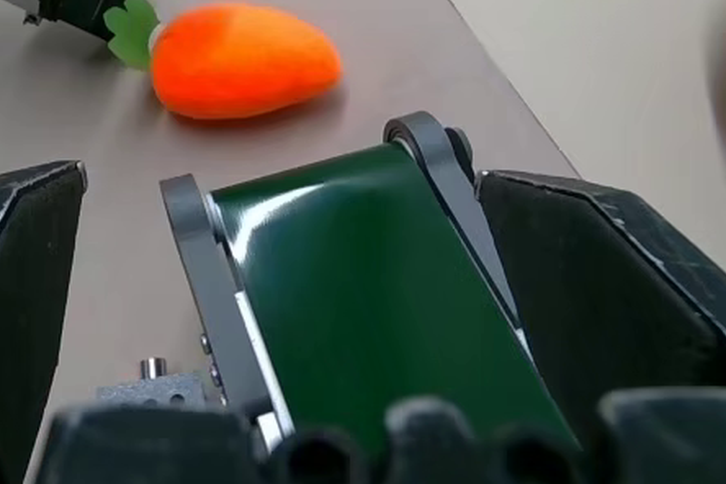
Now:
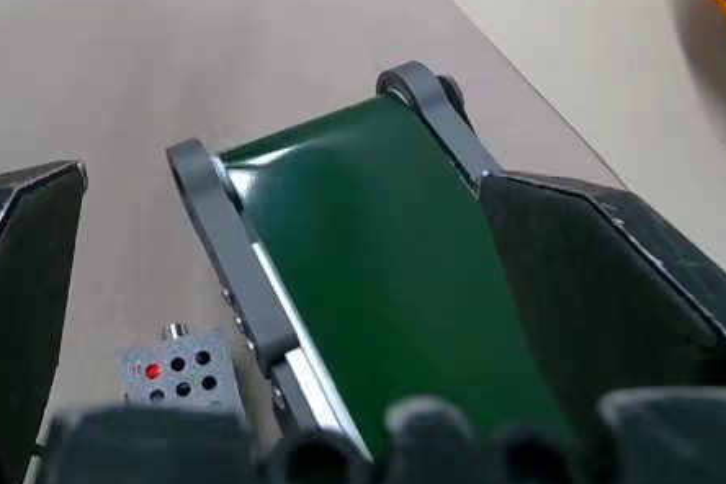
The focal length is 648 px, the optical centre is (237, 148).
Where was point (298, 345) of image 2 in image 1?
[271, 409]
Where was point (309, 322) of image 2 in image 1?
[284, 386]
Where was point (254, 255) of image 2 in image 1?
[236, 306]
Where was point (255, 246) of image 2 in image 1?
[239, 295]
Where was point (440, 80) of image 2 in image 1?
[448, 133]
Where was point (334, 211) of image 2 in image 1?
[323, 265]
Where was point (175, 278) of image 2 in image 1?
[160, 309]
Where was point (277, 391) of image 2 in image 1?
hidden
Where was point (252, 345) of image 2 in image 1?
[225, 402]
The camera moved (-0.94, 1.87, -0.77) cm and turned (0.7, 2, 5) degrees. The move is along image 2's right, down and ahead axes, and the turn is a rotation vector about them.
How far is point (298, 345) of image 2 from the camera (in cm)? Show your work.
Match in image 1: (271, 409)
Lens distortion: small
Without the rotation = (271, 409) rotated by (-0.7, -2, -5) degrees = (272, 415)
Parallax in y = 415 - 345 = 70 px
Pixels from centre = 415 - 148 = 267 px
Depth = (focal length × move down - pixels from centre × move ahead) / parallax = (648 × 1.87 - 267 × (-0.77)) / 70 = (1211.76 - (-205.59)) / 70 = 1417.35 / 70 = 20.2 cm
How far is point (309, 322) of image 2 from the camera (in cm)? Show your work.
Match in image 1: (284, 386)
Lens distortion: small
Without the rotation = (284, 386) rotated by (-0.7, -2, -5) degrees = (282, 390)
Parallax in y = 390 - 322 = 68 px
Pixels from centre = 390 - 148 = 242 px
Depth = (focal length × move down - pixels from centre × move ahead) / parallax = (648 × 1.87 - 242 × (-0.77)) / 68 = (1211.76 - (-186.34)) / 68 = 1398.1 / 68 = 20.6 cm
